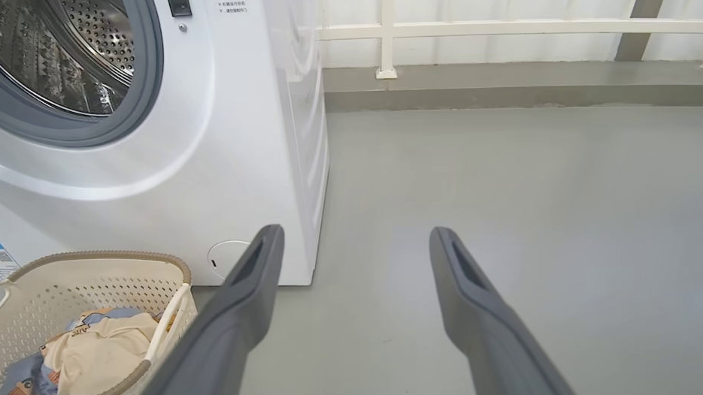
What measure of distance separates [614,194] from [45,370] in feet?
3.37

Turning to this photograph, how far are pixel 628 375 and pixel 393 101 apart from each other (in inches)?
34.95

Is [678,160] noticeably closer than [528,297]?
No

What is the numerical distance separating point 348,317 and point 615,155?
0.78m

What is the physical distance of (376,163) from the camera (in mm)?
938

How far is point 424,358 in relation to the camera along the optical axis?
1.719ft

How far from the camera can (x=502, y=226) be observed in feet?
2.38

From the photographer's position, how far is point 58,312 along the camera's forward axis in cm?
55.9

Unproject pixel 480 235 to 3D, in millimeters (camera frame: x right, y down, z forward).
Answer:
(243, 71, 713)

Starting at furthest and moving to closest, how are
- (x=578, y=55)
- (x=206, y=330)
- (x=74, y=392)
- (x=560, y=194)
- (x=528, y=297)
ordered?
(x=578, y=55) → (x=560, y=194) → (x=528, y=297) → (x=74, y=392) → (x=206, y=330)

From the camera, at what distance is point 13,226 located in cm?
54.6

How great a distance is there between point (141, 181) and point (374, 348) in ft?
1.31

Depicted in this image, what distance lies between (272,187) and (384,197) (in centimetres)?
38.5

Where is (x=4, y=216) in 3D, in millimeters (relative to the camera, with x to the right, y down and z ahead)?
(-521, 30, 533)

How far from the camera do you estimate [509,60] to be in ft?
4.16

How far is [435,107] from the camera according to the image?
1202mm

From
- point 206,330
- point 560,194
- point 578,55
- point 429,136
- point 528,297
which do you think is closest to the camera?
point 206,330

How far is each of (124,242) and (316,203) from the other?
31.3cm

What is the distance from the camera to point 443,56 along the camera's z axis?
1280mm

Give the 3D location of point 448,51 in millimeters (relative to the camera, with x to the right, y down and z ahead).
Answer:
(336, -508, 1269)

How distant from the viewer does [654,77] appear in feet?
3.64

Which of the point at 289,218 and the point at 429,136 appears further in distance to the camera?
the point at 429,136
